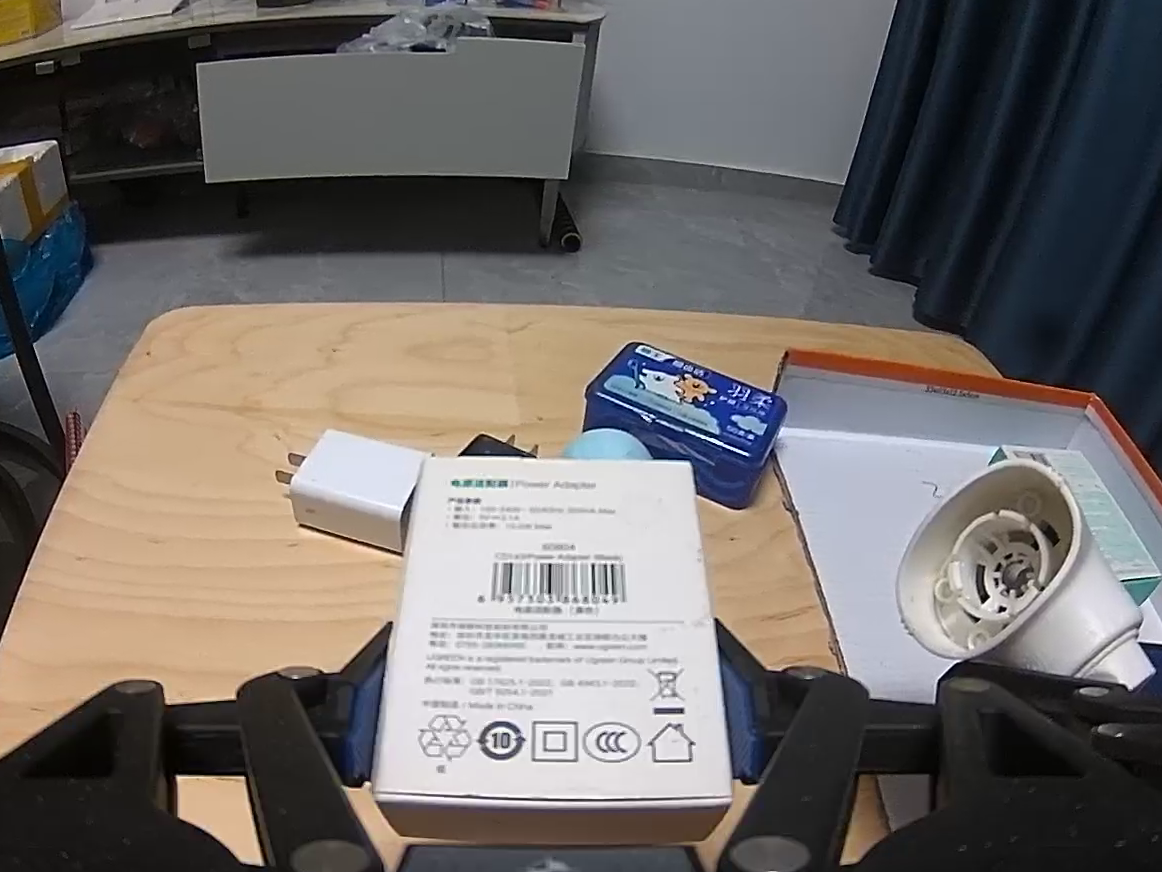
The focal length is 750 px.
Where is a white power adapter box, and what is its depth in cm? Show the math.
Pixel: (553, 681)
Edges: (389, 649), (716, 652)
Size in pixels = √((716 - 389)² + (652 - 649)²) = 327 px
Physical size ≈ 5.5 cm
Distance = focal length × physical size / size in pixels = 750 × 5.5 / 327 = 12.6 cm
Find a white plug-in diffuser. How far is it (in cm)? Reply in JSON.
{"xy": [1003, 577], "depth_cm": 16.1}
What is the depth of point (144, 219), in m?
1.299
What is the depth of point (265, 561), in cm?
28.5
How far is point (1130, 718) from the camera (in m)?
0.097
